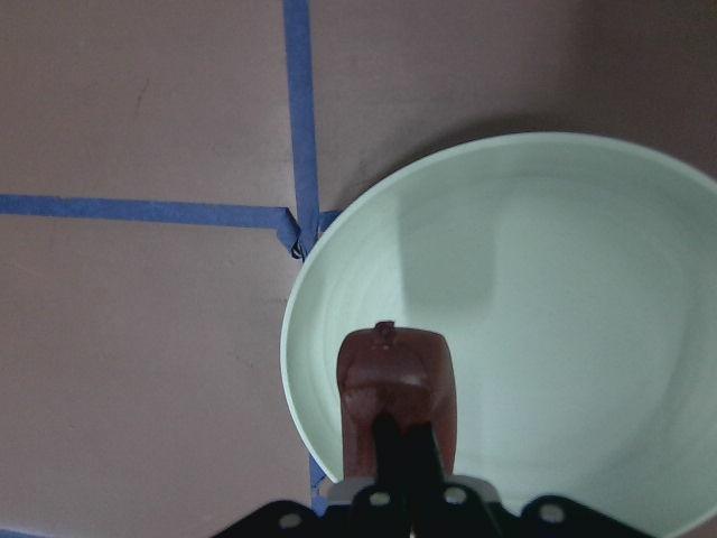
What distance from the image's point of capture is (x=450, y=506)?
0.110 m

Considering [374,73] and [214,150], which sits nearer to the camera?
[374,73]

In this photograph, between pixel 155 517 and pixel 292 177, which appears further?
pixel 155 517

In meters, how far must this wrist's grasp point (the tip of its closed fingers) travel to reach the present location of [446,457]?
0.014

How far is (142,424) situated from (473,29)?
0.255 m

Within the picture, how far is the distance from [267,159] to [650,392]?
0.189 m

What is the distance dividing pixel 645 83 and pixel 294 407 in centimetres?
18.6

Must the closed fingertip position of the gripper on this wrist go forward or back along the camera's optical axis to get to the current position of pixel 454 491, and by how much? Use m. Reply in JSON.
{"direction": "back", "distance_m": 0.046}

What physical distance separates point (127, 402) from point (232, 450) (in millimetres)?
63

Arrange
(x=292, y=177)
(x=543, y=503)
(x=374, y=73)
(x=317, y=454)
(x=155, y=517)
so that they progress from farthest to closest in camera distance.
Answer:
1. (x=155, y=517)
2. (x=317, y=454)
3. (x=292, y=177)
4. (x=374, y=73)
5. (x=543, y=503)

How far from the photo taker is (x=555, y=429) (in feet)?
0.770

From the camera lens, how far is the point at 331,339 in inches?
9.12

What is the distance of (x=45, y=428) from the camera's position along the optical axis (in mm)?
302

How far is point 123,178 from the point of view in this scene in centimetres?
23.2

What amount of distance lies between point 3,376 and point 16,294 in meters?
0.057

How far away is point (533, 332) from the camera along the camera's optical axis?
220 millimetres

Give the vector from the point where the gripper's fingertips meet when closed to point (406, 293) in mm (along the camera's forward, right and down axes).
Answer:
(63, 7, -48)

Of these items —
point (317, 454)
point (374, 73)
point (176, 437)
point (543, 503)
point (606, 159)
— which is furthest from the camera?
point (176, 437)

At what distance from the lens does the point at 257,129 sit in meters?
0.212

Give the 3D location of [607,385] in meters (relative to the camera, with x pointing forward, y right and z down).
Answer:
(0.223, 0.106, 0.049)

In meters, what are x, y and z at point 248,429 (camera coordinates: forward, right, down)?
(0.275, -0.060, 0.084)

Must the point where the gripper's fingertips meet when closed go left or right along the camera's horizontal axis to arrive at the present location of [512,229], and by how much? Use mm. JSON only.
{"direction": "right", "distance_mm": 47}

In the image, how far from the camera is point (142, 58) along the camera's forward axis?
0.690 ft

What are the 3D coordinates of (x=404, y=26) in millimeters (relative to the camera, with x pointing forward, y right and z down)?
(187, 16, -88)

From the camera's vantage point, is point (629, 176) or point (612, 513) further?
point (612, 513)

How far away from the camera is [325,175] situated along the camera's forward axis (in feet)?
0.704

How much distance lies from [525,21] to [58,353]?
0.273 metres
